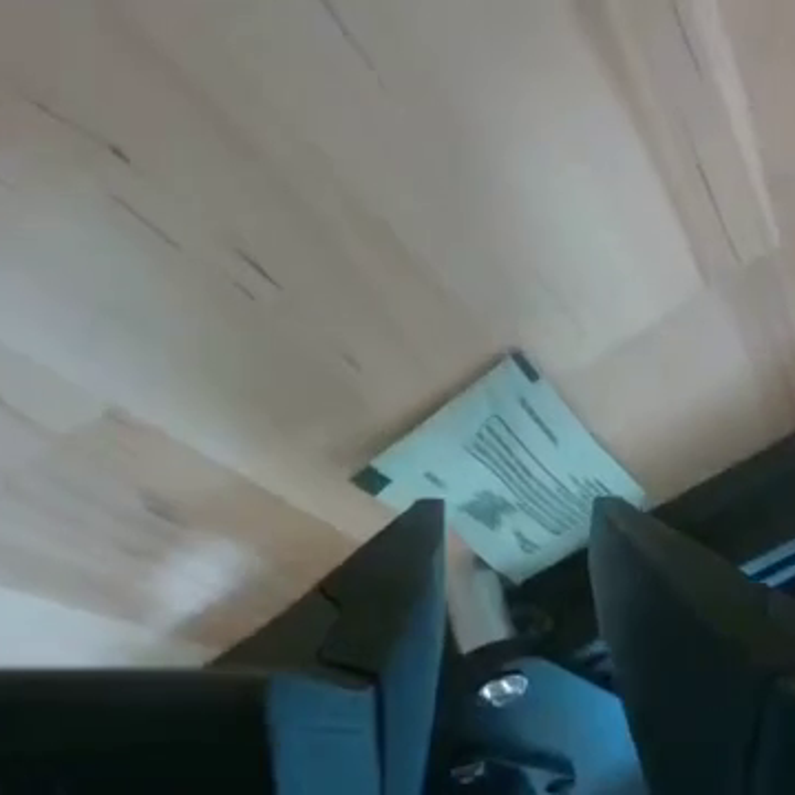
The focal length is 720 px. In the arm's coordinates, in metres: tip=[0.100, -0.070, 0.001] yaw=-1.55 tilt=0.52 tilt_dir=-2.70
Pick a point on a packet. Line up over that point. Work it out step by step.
Packet: at (513, 451)
Going straight down, the gripper lands at: (492, 437)
Gap right in the image ≈ 0.005 m
Gap up in the image ≈ -0.005 m
Image right, in the arm's axes = (cos(yaw), sin(yaw)) = (cos(-1.55), sin(-1.55)) = (0.021, -1.000)
Image up, in the arm's axes = (-sin(yaw), cos(yaw)) = (1.000, 0.021)
Move = gap right * image right + gap up * image up = 0.005 * (0.021, -1.000) + (-0.005) * (1.000, 0.021) = (-0.005, -0.005) m
Target = tip + move = (0.100, -0.070) + (-0.005, -0.005) = (0.095, -0.075) m
Distance to move = sqrt((-0.005)^2 + (-0.005)^2) = 0.007 m
Lined up already (within 0.02 m)? 0.007 < 0.02, so yes
